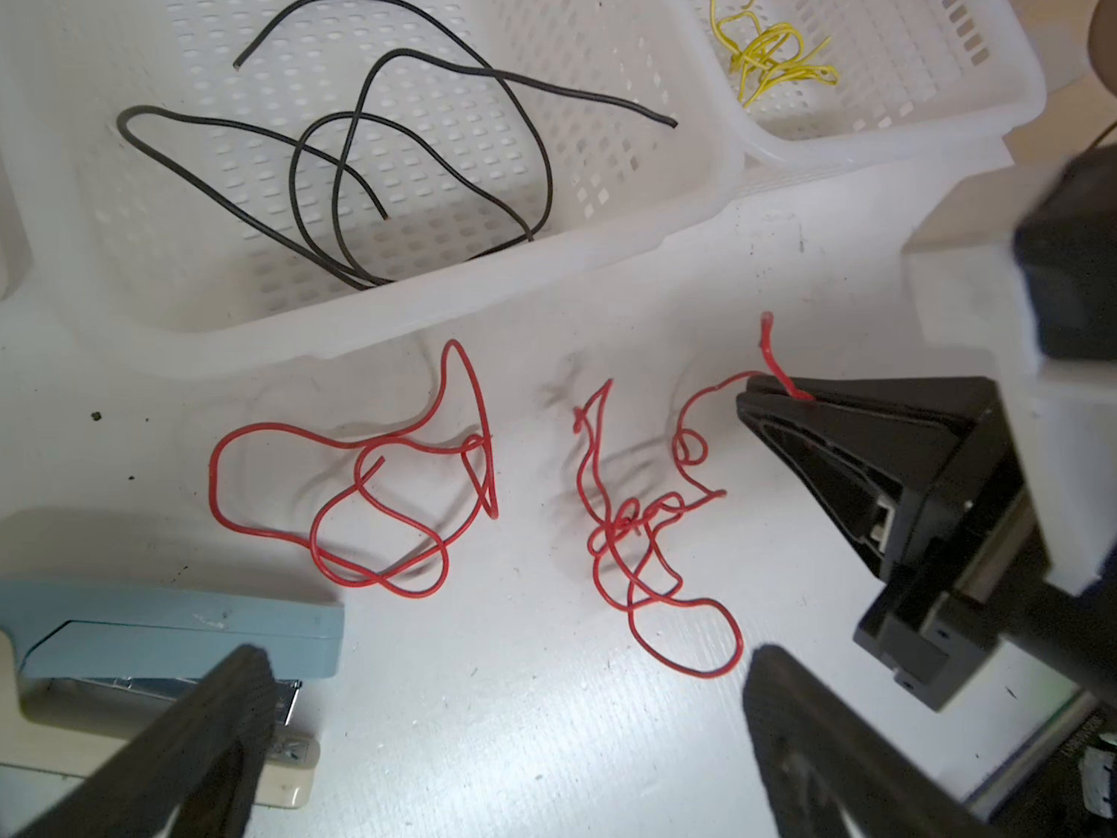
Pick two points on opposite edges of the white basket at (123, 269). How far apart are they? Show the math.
Physical size ~ 26.0 cm
Edge pixels: (5, 160), (742, 160)
Apparent size = 742 - 5 = 737 px
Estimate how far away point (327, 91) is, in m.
0.29
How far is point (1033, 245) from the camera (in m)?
0.09
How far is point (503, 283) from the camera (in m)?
0.18
